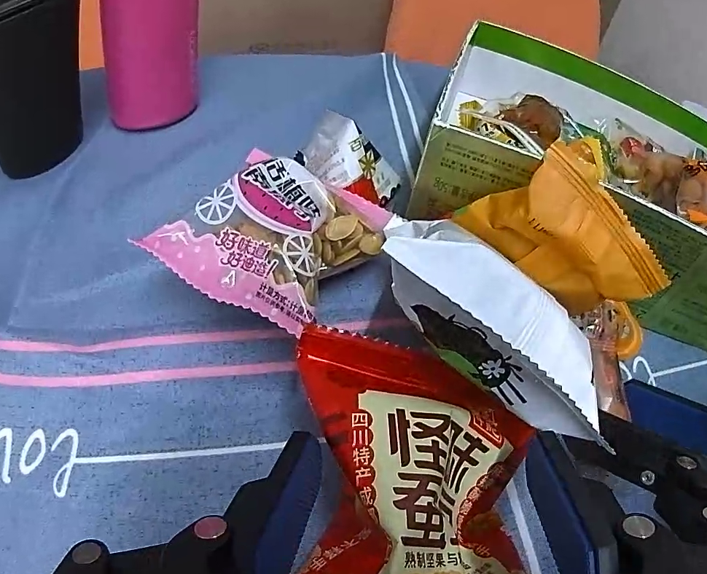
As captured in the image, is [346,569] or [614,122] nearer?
[346,569]

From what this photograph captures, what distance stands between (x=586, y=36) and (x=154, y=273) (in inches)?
29.13

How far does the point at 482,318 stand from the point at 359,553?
0.220 ft

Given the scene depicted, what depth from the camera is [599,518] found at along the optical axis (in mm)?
69

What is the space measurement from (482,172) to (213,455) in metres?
0.146

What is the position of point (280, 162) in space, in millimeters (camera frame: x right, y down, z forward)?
(-29, -48, 167)

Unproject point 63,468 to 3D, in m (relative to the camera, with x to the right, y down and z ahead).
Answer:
(-0.107, 0.060, 0.127)

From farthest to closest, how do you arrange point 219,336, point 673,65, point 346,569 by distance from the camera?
point 673,65, point 219,336, point 346,569

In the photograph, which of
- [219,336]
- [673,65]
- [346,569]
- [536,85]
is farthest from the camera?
[673,65]

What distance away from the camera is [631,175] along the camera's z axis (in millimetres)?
244

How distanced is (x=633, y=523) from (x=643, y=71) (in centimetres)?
107.7

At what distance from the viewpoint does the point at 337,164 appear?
7.49 inches

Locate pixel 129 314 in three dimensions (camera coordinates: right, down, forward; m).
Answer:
(-0.095, 0.010, 0.172)

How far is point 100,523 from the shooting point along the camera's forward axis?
118 millimetres

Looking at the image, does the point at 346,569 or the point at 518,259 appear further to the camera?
the point at 518,259

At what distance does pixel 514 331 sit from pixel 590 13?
0.748m

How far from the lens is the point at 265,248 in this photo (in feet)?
0.489

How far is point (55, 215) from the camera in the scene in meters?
0.204

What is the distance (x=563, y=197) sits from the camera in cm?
13.5

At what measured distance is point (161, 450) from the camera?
13.9 centimetres

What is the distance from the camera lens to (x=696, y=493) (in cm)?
8.4

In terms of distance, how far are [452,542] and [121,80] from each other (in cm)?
28.9

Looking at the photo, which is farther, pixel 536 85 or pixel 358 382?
pixel 536 85
